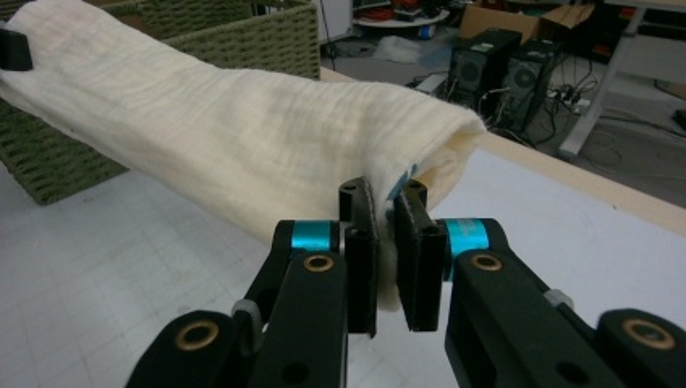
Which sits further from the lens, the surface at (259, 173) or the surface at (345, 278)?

the surface at (259, 173)

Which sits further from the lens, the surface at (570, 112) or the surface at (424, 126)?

the surface at (570, 112)

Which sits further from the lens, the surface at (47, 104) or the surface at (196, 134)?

the surface at (47, 104)

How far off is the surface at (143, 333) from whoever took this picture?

about 24.2 centimeters

